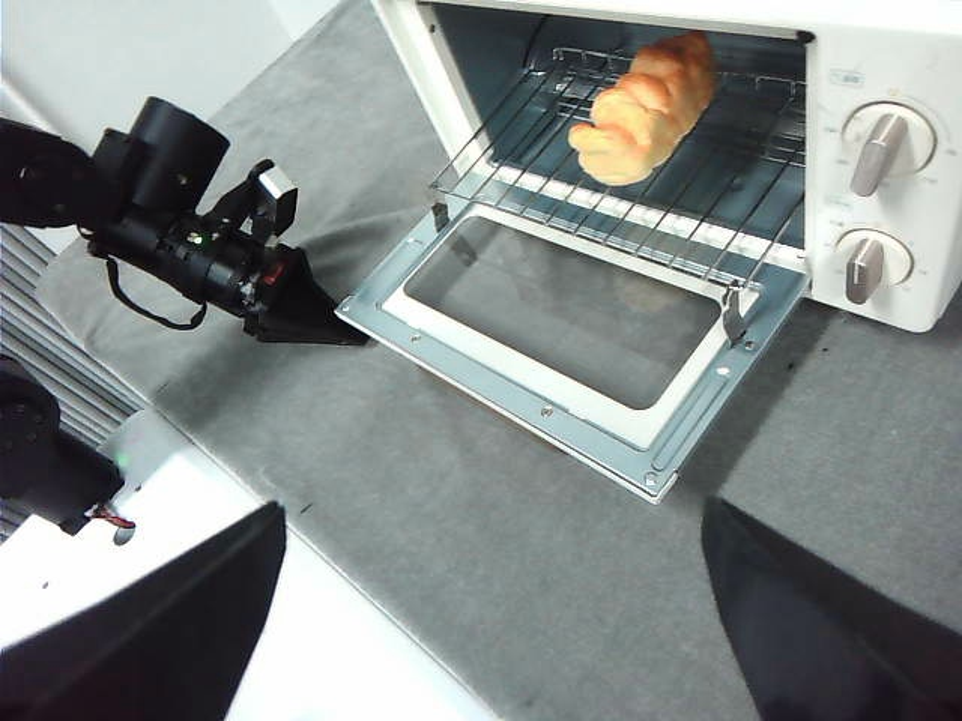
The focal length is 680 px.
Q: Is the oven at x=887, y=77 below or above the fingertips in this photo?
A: above
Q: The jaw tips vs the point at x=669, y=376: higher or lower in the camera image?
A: lower
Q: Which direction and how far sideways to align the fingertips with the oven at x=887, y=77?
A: right 15.3 cm
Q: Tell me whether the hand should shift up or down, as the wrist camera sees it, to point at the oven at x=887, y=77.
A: up
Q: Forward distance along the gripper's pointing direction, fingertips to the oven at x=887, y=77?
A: around 18.2 cm
